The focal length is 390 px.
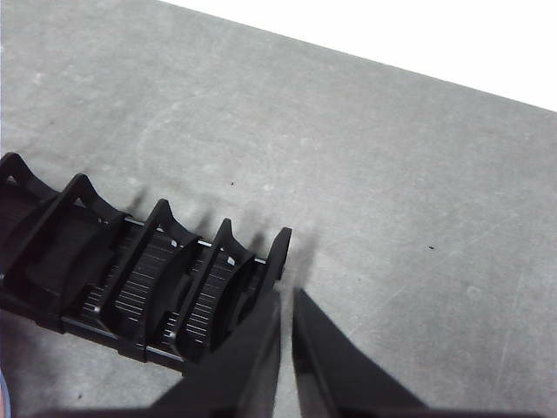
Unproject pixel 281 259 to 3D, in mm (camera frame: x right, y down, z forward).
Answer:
(-3, 41, 313)

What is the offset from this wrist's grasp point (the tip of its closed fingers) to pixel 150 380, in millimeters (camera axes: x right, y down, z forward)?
(-111, 112, 199)

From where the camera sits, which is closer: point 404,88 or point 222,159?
point 222,159

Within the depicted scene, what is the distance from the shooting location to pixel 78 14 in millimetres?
590

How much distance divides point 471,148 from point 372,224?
19.5 centimetres

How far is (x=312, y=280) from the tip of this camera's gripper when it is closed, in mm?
267

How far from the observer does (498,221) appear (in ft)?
1.479

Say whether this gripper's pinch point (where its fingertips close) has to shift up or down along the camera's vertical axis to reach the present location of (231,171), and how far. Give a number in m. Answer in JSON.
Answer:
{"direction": "up", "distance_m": 0.072}

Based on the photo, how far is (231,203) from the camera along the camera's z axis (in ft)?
1.405

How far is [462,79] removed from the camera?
58.3 centimetres

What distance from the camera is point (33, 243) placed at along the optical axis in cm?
29.9

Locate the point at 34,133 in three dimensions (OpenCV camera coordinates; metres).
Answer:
(-0.287, -0.085, 0.451)

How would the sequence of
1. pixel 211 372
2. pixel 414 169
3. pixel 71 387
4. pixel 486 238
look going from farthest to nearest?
1. pixel 414 169
2. pixel 486 238
3. pixel 71 387
4. pixel 211 372

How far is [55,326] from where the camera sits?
0.328 meters

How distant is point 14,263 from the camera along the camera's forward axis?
11.23 inches

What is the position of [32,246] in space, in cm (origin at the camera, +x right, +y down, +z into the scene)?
(-19.2, 2.9, 29.9)

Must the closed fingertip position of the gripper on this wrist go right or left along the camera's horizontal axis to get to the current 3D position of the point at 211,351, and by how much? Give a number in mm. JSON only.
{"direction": "left", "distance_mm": 60}

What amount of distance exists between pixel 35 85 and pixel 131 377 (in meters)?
0.388

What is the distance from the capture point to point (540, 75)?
0.541 meters

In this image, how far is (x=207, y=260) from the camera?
0.303 metres

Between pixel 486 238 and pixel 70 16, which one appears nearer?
pixel 486 238

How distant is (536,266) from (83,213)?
0.463 metres

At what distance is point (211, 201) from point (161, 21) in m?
0.345

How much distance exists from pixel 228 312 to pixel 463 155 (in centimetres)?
36.0

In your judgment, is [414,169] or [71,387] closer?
[71,387]

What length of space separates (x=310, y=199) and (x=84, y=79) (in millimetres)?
335

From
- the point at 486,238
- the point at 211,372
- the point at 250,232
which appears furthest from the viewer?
the point at 486,238
